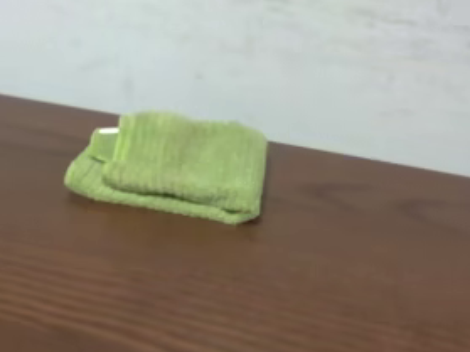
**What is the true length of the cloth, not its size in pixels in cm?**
It measures roughly 15.9 centimetres.

